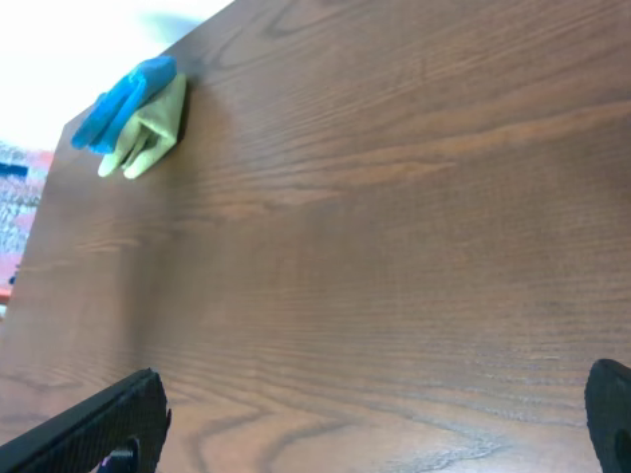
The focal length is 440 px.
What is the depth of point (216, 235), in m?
0.466
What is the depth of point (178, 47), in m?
0.679
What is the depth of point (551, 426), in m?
0.226
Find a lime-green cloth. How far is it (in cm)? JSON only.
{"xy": [148, 134], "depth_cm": 57.2}
